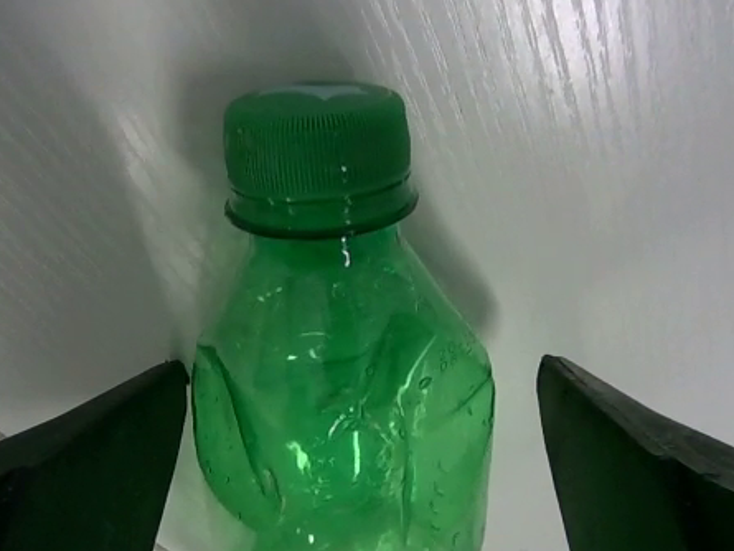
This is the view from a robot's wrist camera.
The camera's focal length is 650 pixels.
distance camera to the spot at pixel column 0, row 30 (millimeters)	103
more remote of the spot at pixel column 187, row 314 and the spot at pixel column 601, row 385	spot at pixel column 187, row 314
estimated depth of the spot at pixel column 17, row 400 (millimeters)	147
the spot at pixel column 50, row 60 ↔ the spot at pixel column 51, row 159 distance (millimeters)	18
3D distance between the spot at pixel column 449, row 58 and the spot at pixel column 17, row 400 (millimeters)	119
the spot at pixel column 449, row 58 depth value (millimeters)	119
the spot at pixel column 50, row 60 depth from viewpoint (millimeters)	107
